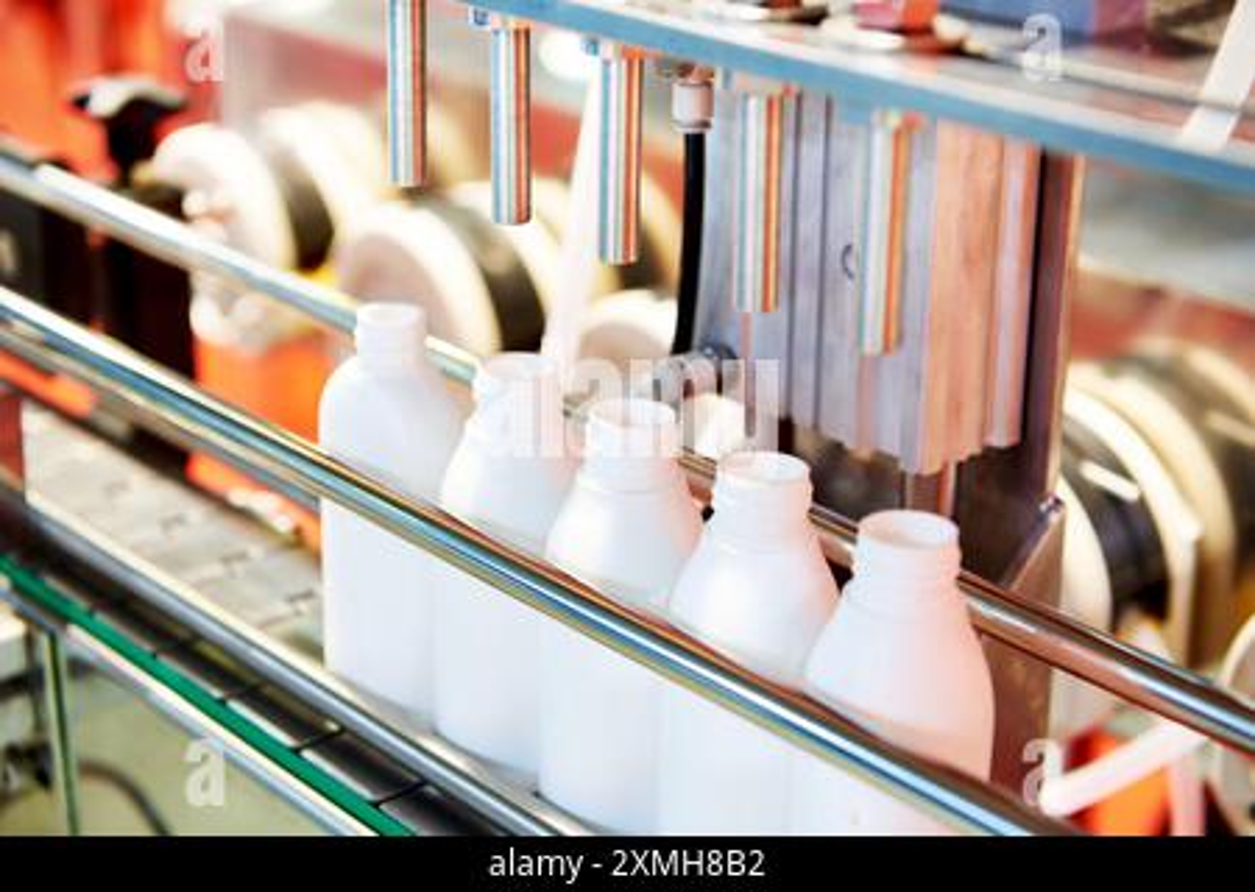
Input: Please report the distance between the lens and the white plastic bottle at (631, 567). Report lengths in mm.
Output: 1148 millimetres.
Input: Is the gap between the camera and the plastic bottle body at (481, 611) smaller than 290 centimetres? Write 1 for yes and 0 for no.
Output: 1
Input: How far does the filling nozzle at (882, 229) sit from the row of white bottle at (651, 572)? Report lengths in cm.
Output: approx 19 centimetres
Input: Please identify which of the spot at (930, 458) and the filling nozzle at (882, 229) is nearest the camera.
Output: Going with the filling nozzle at (882, 229).
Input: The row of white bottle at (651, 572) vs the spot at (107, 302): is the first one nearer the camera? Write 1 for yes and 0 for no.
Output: 1
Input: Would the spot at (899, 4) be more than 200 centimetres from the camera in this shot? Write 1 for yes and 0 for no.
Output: 0
